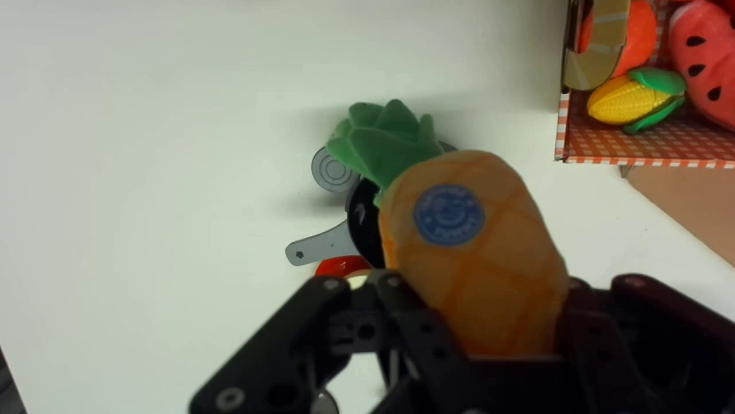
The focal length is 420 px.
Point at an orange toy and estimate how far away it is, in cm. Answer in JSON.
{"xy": [639, 46], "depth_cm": 30.1}
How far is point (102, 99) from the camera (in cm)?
42.6
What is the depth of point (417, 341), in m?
0.093
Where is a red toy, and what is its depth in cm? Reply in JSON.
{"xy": [703, 25], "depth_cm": 30.5}
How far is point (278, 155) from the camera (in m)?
0.427
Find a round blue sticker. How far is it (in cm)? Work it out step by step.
Position in the image: (448, 207)
Endpoints: (414, 221), (483, 209)
Span in the image = sqrt((483 - 414)^2 + (221 - 209)^2) = 70 px
Real span: about 2.2 cm
Depth = focal length * real span / span in the image = 420 * 2.2 / 70 = 13.2 cm
